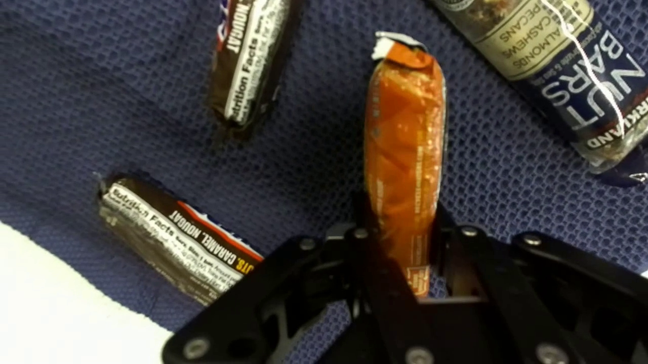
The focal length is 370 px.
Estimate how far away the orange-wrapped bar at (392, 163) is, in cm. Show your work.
Actual span: about 2.9 cm
Edges: (363, 161), (442, 168)
Span in pixels = sqrt((442 - 363)^2 + (168 - 161)^2) = 79 px
Depth = focal length * actual span / span in pixels = 370 * 2.9 / 79 = 13.6 cm
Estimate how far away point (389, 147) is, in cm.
13.3
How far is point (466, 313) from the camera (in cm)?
8.9
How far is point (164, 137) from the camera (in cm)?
17.7
